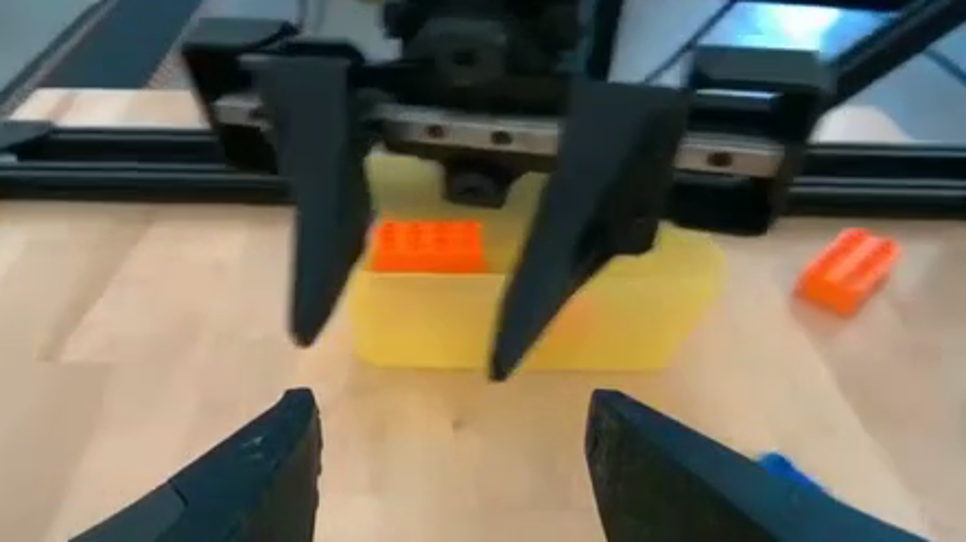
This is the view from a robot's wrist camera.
<question>Does the orange block near (846, 274) measure wider than 2.1 cm across? Reply YES or NO.</question>
<answer>YES</answer>
<question>In this picture, how far from the camera is the orange block near (846, 274), in cm? Just the number.</question>
<answer>40.2</answer>
